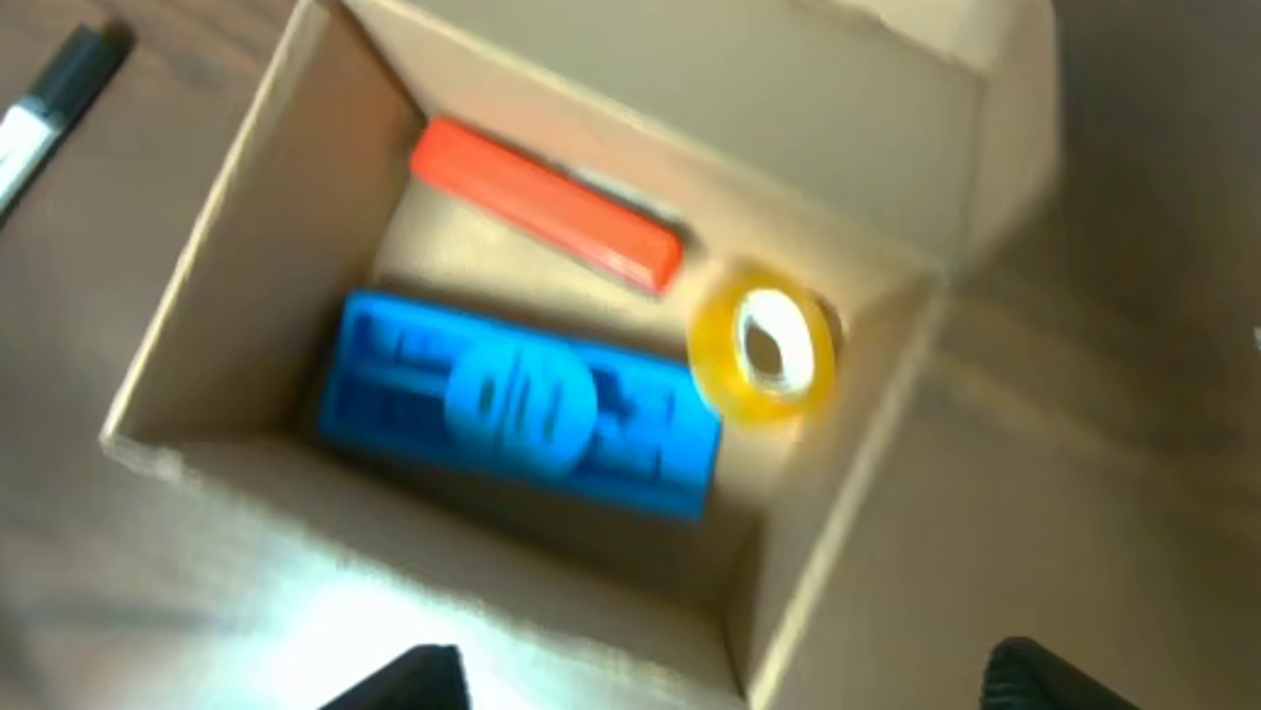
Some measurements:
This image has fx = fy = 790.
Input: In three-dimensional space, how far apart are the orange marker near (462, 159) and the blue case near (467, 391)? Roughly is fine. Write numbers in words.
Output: eighty-two millimetres
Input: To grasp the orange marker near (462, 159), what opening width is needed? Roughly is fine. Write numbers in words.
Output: twenty-two millimetres
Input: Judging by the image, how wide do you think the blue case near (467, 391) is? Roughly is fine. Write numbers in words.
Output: fifty-two millimetres
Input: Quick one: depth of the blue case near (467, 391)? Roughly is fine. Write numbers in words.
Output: two hundred eighty-two millimetres
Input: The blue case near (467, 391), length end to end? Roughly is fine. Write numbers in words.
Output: one hundred forty-three millimetres
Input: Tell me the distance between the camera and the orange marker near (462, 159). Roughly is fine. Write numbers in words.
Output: two hundred seventy-nine millimetres
